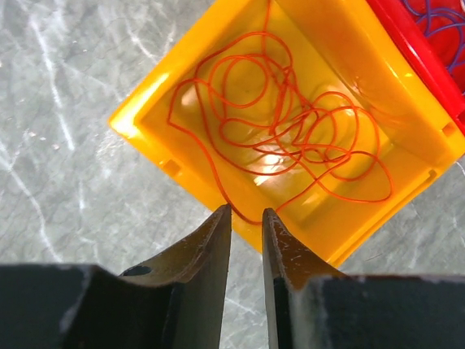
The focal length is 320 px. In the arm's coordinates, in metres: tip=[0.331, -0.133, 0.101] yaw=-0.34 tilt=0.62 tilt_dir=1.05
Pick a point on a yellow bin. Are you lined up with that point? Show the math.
Yellow bin: at (342, 48)
Going straight down, the gripper lands at: (237, 168)
Offset right in the image ≈ 0.056 m
Offset up in the image ≈ 0.078 m
Image right, in the arm's axes = (cos(yaw), sin(yaw)) = (cos(-0.34), sin(-0.34)) = (0.943, -0.333)
Image up, in the arm's axes = (-sin(yaw), cos(yaw)) = (0.333, 0.943)
Move = offset right × image right + offset up × image up = 0.056 × (0.943, -0.333) + 0.078 × (0.333, 0.943) = (0.079, 0.055) m
New position = tip + move = (0.331, -0.133) + (0.079, 0.055) = (0.410, -0.078) m
Length of the move = √(0.079² + 0.055²) = 0.096 m
Lined up (within 0.02 m)? 0.096 ≥ 0.02, so no
